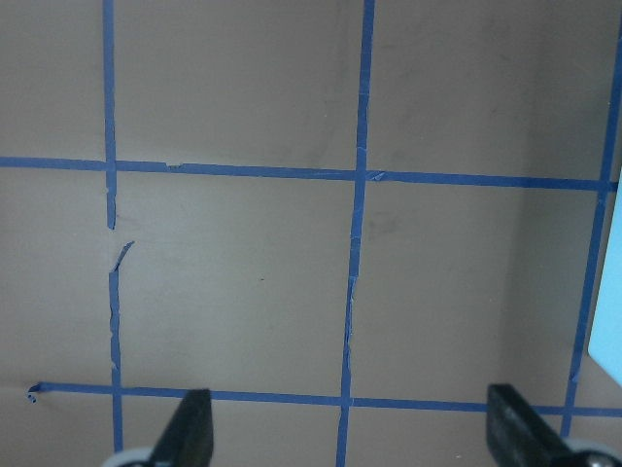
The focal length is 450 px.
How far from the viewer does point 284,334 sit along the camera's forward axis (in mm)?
473

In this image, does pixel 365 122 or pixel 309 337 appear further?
pixel 309 337

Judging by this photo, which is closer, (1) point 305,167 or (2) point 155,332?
(1) point 305,167

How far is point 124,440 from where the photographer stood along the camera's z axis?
1.637ft

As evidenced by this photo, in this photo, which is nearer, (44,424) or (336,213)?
(336,213)

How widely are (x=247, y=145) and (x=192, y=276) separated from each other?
0.145 m

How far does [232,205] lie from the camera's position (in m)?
0.451

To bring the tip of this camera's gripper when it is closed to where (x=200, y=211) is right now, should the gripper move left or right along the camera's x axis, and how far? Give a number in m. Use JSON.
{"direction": "left", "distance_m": 0.124}

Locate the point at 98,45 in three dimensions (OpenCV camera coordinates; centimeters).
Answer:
(-20.4, -17.9, 42.9)

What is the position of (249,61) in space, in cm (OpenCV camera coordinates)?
(-6.0, -16.2, 42.7)

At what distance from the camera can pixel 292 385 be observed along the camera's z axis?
1.585 ft

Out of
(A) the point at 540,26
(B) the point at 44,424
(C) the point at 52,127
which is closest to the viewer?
(A) the point at 540,26

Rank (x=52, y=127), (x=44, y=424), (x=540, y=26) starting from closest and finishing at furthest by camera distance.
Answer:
(x=540, y=26)
(x=52, y=127)
(x=44, y=424)

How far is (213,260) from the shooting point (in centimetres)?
46.1

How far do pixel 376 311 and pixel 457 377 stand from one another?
0.113 metres

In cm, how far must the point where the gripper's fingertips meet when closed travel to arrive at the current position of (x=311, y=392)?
34.3

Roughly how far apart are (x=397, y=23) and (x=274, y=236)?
23.3cm

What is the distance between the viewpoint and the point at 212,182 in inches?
17.64

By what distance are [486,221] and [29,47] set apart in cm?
47.4

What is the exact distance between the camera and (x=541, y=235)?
17.70 inches

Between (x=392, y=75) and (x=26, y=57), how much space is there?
35.1 centimetres

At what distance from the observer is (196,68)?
43.0 centimetres

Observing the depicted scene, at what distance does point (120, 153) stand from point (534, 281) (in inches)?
17.03

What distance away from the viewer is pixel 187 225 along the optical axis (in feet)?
1.496

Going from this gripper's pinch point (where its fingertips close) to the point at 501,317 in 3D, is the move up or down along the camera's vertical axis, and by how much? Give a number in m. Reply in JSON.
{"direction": "down", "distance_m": 0.029}

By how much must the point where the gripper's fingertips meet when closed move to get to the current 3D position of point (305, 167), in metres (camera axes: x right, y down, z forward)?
(-0.019, -0.122, 0.283)

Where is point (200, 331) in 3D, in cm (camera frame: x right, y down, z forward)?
(-11.8, 10.3, 47.5)
